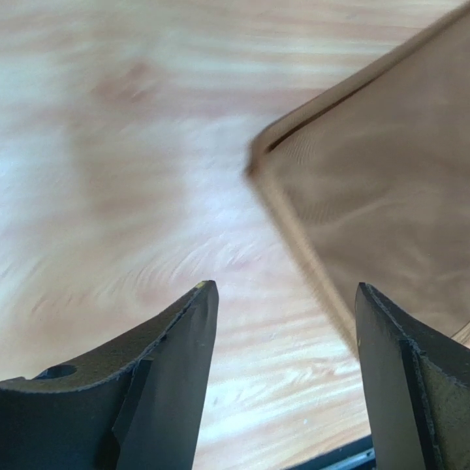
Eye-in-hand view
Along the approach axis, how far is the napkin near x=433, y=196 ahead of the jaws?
14.2 cm
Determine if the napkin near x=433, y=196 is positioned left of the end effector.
No
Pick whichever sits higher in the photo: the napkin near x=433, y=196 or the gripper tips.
The napkin near x=433, y=196
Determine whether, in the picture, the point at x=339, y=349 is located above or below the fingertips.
Below
